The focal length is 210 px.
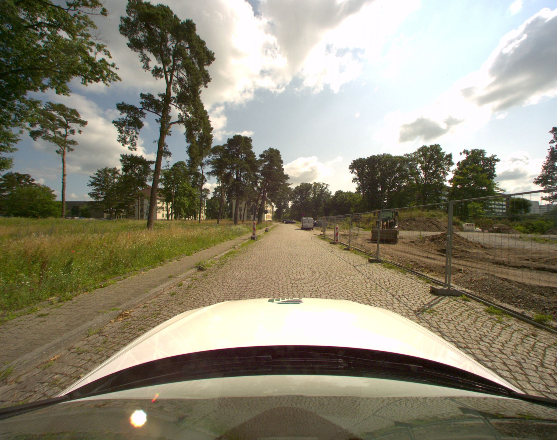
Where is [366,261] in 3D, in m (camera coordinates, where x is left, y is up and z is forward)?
(-3.15, -1.57, 7.82)

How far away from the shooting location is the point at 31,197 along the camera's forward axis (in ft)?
188

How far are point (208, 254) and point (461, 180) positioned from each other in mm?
73991

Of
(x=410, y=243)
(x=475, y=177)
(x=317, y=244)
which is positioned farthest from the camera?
(x=475, y=177)

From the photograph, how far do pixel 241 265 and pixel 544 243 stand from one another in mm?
25379

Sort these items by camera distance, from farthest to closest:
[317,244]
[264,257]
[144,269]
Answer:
1. [317,244]
2. [264,257]
3. [144,269]

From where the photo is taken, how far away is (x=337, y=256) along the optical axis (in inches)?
345

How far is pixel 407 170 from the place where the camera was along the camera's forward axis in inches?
2714

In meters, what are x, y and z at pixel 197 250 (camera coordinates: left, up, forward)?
(3.97, -1.49, 9.76)

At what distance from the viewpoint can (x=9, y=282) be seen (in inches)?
141

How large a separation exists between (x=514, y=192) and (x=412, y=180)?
261 ft

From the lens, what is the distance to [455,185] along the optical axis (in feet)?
179

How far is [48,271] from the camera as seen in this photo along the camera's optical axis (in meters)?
4.40

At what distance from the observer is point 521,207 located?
52.7 m

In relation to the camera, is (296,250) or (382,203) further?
(382,203)

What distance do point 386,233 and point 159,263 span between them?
589 inches

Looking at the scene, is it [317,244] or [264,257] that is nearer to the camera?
[264,257]

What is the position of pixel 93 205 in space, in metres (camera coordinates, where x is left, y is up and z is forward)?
(67.49, 4.86, 74.49)

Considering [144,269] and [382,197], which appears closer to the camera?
[144,269]

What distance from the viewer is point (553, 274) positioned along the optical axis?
739 centimetres

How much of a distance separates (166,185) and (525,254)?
78476 millimetres

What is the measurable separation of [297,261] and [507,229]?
34.8 meters

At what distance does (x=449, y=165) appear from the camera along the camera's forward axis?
6661 centimetres
